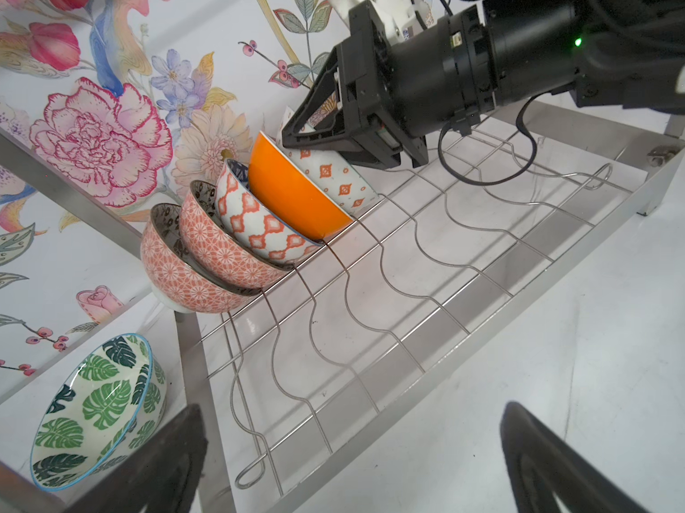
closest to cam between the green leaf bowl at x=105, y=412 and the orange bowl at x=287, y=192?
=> the orange bowl
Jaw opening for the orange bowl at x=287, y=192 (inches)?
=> 1.6 inches
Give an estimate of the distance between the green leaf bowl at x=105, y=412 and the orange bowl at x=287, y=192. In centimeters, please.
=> 29.8 centimeters
